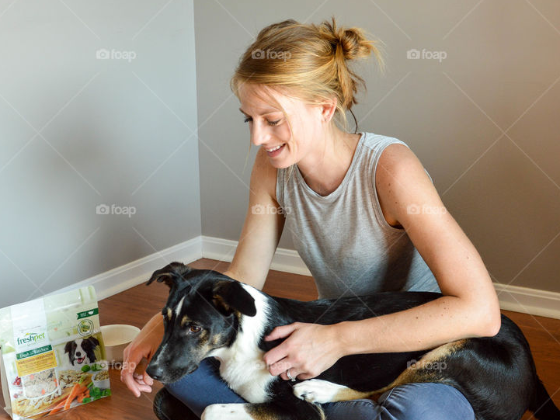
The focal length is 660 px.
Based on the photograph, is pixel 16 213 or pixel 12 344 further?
pixel 16 213

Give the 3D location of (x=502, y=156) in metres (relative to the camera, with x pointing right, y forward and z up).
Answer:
(0.87, 2.61, 0.21)

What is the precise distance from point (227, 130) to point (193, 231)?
560 mm

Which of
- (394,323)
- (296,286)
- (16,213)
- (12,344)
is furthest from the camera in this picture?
(296,286)

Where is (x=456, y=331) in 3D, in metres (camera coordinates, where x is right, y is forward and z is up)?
(0.39, 1.48, -0.27)

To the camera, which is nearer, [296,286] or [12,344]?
[12,344]

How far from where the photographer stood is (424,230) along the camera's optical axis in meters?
1.53

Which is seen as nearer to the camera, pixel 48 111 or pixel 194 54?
pixel 48 111

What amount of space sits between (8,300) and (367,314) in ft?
4.98

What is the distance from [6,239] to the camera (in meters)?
2.40

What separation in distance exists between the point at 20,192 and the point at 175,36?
111cm

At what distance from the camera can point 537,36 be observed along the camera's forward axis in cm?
248

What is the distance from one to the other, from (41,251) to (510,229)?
1.86 meters

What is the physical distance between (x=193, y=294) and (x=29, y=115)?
1.31 metres

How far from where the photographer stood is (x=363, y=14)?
278 cm

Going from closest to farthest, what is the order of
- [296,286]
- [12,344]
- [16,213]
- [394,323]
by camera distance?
[394,323] → [12,344] → [16,213] → [296,286]

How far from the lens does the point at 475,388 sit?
1517 mm

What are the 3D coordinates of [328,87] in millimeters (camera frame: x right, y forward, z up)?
(116, 1601, 297)

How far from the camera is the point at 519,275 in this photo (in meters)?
2.69

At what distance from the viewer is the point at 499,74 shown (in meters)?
2.56

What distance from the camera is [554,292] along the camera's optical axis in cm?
265

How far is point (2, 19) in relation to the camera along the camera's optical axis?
2.29m

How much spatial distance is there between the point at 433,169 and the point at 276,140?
133 cm
